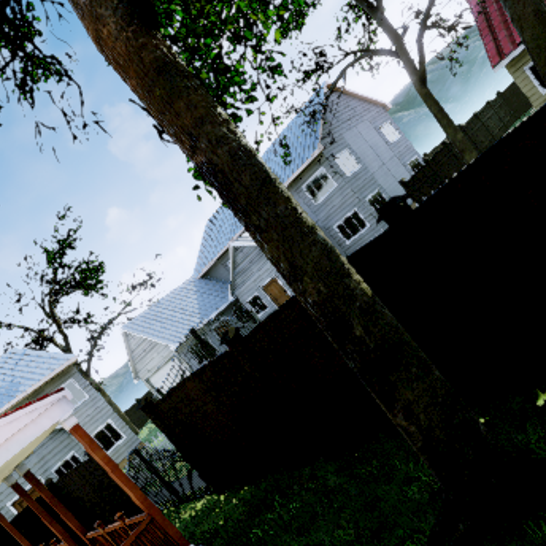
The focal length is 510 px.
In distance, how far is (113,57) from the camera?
13.7 ft

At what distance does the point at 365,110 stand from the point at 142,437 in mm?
26801

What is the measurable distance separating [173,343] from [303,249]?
29.0m

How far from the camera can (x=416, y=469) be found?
5491 mm

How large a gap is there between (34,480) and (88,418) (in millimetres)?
18610

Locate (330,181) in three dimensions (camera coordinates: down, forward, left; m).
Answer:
(-4.96, 30.64, -3.31)

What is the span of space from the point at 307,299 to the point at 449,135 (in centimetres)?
2084

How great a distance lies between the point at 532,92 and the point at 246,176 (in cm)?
2330

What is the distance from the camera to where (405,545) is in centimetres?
441

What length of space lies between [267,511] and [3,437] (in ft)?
12.7

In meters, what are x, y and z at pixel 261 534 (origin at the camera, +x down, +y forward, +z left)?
(3.84, 6.92, 0.18)

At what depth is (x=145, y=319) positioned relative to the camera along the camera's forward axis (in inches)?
1363

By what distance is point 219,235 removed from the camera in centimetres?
3865

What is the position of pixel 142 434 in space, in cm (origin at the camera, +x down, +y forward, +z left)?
(1239, 3697, 998)

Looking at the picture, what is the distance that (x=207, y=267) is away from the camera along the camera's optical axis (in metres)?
38.1

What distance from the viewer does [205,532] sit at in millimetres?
8422

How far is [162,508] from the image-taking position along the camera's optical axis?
11.9 m

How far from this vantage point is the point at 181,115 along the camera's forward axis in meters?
4.04
